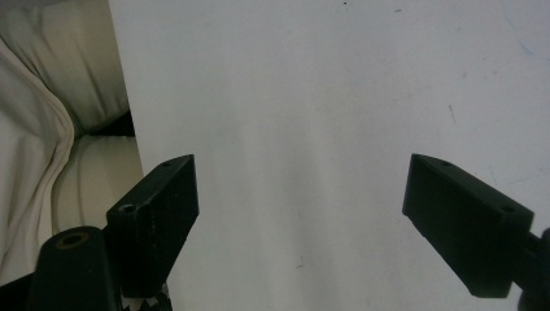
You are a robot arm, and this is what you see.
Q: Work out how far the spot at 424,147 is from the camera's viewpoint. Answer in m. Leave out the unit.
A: 0.20
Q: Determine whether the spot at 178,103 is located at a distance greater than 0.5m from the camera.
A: No
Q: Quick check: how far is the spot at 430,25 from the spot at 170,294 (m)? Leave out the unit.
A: 0.28
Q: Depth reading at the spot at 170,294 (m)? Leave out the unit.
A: 0.20
